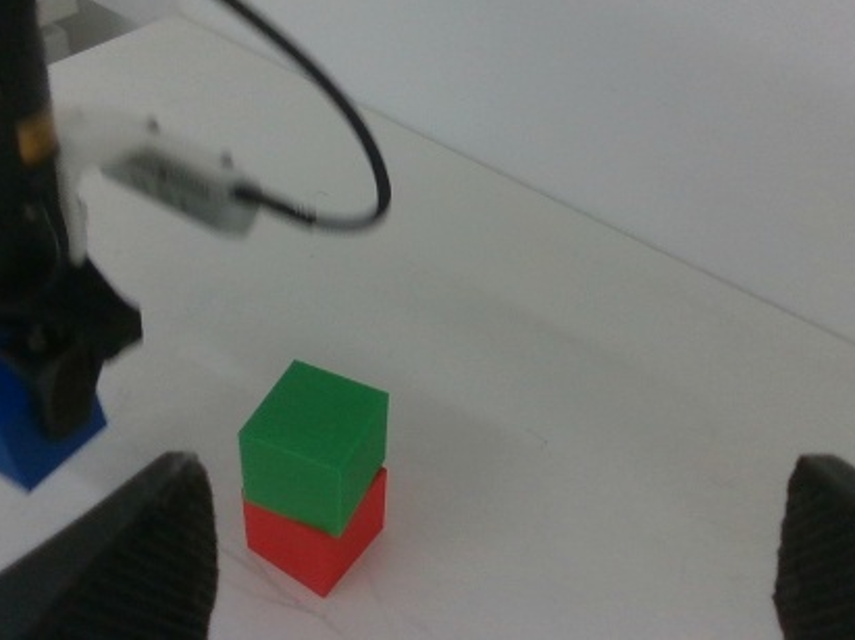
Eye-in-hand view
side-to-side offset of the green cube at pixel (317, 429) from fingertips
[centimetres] Left: 6.9 cm.
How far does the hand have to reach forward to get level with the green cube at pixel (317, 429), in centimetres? 26.8 cm.
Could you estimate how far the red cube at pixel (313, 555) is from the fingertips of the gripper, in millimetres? 360 mm.
